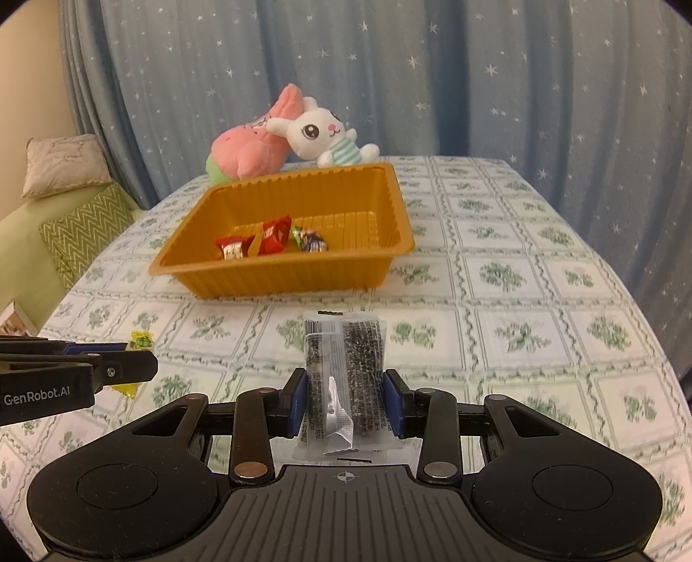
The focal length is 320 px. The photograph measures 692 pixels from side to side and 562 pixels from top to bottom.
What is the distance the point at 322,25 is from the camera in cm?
59.3

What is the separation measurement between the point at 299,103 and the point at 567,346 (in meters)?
0.564

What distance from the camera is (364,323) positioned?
15.5cm

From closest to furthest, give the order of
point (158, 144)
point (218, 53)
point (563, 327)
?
1. point (563, 327)
2. point (218, 53)
3. point (158, 144)

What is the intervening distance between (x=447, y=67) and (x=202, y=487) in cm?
83.1

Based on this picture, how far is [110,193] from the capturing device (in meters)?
1.042

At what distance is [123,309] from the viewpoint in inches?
14.00

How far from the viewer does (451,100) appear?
2.094ft

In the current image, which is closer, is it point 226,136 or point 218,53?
point 226,136

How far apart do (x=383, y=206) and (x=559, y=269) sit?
0.759ft

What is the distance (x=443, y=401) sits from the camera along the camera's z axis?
87mm

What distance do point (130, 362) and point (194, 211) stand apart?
311 mm

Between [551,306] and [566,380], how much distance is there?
3.64 inches

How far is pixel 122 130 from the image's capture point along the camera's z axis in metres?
1.024

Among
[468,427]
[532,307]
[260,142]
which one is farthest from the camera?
[260,142]

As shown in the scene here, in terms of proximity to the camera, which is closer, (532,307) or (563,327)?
(563,327)

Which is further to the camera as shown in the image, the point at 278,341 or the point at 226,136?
the point at 226,136

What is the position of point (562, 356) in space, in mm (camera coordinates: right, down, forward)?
(190, 50, 235)

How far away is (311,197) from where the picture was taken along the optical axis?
442mm

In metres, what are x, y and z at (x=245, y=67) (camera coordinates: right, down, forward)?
(-0.290, -0.677, 0.734)

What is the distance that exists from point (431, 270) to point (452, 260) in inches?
1.28

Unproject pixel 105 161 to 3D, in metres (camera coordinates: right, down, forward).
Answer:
(-1.075, -0.620, 1.056)

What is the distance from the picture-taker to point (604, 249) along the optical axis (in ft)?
2.162
